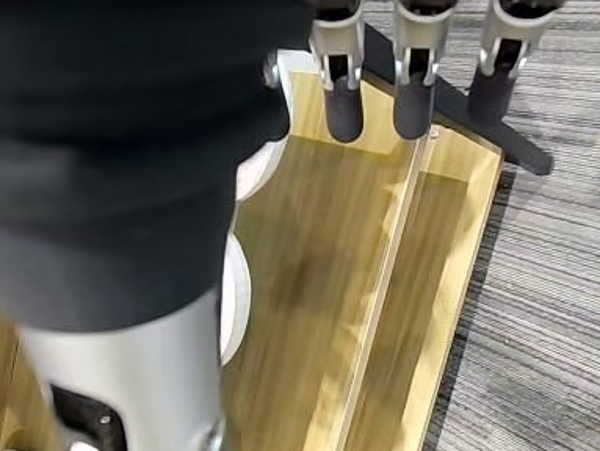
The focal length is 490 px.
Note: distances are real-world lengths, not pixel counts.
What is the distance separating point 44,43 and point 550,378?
26.06 inches

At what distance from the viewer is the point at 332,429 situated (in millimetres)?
433

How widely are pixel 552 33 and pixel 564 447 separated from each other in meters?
0.506

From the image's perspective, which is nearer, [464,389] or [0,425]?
[0,425]

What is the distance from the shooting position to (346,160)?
44.0cm

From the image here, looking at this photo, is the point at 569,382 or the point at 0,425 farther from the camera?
the point at 569,382

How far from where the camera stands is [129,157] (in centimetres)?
4.7

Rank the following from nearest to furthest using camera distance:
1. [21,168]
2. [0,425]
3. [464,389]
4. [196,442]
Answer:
[21,168] → [196,442] → [0,425] → [464,389]

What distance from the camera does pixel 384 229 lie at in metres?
0.414

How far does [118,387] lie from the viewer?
5.6 cm

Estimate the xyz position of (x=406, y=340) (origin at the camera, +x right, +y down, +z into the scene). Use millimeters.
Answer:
(131, 140, 592)

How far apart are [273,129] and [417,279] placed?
552 millimetres

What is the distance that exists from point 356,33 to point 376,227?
28.4 centimetres

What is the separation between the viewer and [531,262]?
0.609m

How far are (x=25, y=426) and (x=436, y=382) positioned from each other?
0.419 metres

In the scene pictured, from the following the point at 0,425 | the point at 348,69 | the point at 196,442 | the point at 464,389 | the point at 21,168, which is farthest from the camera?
the point at 464,389

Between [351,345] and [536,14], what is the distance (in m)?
0.342

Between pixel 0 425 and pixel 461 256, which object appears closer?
pixel 0 425

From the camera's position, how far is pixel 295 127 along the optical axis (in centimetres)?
46.1

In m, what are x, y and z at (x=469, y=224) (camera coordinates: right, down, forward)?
(0.199, -0.001, 0.569)

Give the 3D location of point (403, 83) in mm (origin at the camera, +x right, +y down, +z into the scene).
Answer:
(36, -49, 170)

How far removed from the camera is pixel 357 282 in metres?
0.425

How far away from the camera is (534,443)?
58.7cm
